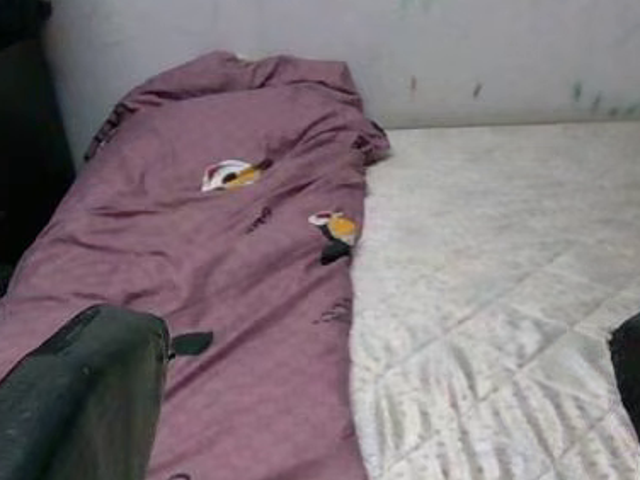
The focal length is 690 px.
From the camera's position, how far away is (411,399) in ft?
2.105

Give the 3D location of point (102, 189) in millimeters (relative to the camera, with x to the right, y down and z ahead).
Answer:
(-310, -70, 1005)

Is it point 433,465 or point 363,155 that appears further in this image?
point 363,155

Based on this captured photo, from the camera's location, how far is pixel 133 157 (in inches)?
41.78

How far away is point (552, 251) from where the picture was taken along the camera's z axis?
2.847 ft

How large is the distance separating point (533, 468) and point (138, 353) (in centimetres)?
53.8

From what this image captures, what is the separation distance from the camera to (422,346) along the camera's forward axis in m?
0.712

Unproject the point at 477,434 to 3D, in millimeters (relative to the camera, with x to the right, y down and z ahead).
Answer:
(138, 171, 595)

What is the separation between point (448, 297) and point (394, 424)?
21.8 centimetres

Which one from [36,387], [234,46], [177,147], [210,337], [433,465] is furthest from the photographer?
[234,46]

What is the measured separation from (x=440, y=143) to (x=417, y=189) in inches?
7.64

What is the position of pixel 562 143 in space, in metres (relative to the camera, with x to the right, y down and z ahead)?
(0.413, -0.163, 1.184)

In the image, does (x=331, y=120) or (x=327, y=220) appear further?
(x=331, y=120)

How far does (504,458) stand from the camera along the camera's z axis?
1.865ft

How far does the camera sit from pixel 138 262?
848 millimetres

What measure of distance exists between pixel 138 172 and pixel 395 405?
580 mm

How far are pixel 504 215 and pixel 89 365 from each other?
93.2cm

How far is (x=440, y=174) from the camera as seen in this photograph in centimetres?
110.0

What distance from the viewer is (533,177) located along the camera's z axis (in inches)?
42.02

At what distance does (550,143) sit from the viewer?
3.892ft

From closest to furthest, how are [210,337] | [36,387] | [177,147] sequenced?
[36,387]
[210,337]
[177,147]

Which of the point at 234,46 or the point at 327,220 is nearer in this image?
the point at 327,220

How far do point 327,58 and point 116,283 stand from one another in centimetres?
63.8
